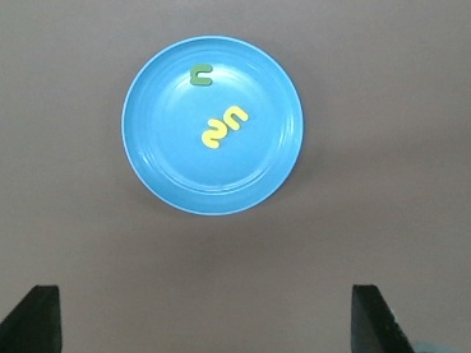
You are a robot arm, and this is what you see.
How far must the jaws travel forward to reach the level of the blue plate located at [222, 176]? 39.3cm.
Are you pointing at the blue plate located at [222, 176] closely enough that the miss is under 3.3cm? No.
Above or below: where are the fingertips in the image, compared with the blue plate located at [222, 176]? Below.
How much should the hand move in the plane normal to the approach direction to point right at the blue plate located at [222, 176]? 0.9cm to the left and 4.9cm down.
